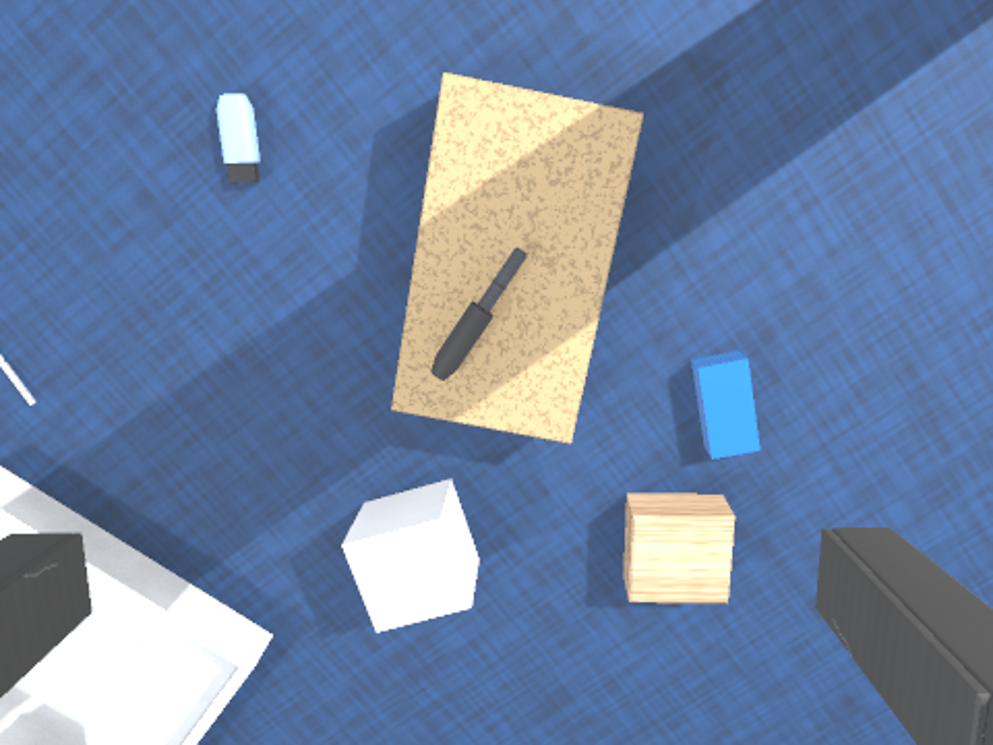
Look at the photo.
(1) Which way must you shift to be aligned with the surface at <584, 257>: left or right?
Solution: The answer is right.
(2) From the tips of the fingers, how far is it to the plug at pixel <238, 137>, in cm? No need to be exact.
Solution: I estimate 30 centimeters.
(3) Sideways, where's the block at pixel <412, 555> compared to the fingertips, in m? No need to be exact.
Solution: Around 0.04 meters to the left.
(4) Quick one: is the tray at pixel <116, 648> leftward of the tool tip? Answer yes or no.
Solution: yes
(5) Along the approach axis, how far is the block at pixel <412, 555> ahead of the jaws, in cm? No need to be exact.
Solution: 23 centimeters along the approach axis.
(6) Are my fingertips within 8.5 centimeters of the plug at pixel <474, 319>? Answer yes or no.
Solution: no
